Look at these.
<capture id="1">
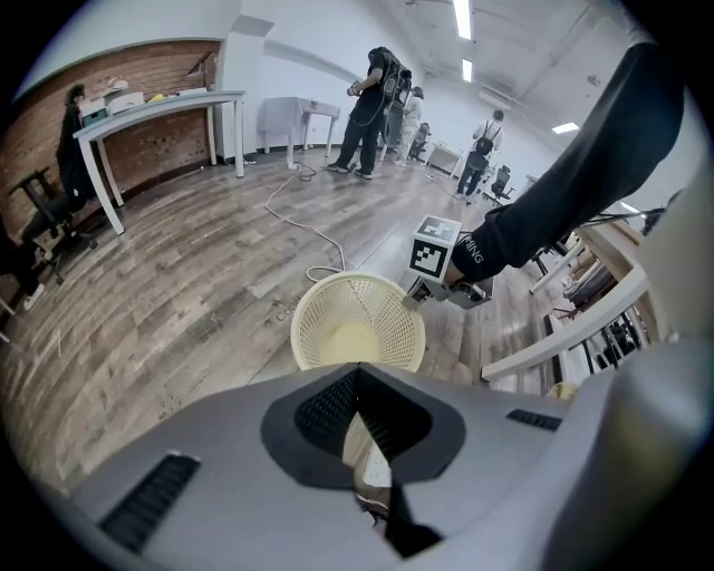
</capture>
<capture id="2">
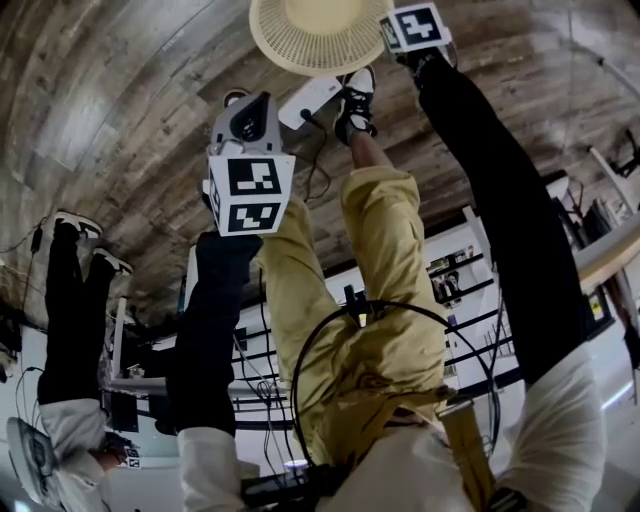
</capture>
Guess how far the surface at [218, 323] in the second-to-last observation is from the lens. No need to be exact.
Close to 47 cm.
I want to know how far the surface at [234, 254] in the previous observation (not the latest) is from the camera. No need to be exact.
Close to 67 cm.
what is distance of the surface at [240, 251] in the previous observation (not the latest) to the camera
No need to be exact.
The camera is 70 cm from the surface at [240, 251] in the previous observation (not the latest).
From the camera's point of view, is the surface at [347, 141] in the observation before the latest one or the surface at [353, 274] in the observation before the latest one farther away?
I think the surface at [347, 141] in the observation before the latest one.
